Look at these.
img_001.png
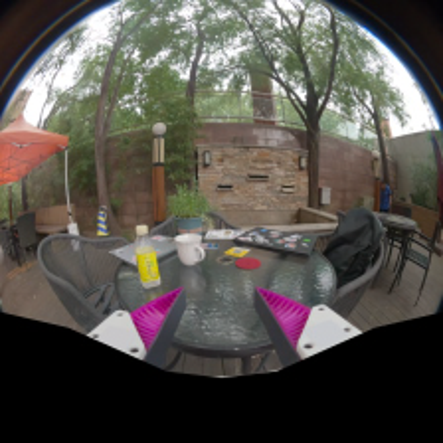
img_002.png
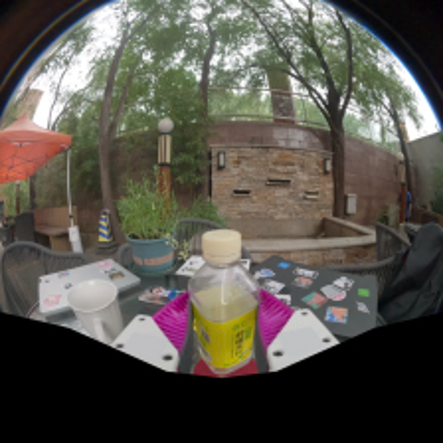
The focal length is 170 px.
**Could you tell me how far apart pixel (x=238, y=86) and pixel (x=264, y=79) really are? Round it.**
The Euclidean distance from pixel (x=238, y=86) to pixel (x=264, y=79) measures 2 ft.

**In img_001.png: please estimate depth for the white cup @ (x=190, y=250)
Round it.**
The range from the camera to the white cup @ (x=190, y=250) is 2 ft.

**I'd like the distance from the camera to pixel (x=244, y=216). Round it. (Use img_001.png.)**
The distance from the camera to pixel (x=244, y=216) comes out to 12 ft.

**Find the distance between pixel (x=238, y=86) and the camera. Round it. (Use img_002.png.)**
Pixel (x=238, y=86) is at a depth of 9 ft.

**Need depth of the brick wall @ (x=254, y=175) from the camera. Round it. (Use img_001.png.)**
Seen from the camera, the brick wall @ (x=254, y=175) lies at a depth of 12 ft.

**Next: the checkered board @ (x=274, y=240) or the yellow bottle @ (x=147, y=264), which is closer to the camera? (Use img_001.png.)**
The nearer to the camera, of the checkered board @ (x=274, y=240) and the yellow bottle @ (x=147, y=264), is the yellow bottle.

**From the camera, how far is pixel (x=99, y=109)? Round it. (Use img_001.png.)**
The camera depth at pixel (x=99, y=109) is 6 ft.

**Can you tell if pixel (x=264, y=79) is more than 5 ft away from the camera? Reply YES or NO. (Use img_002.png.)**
YES

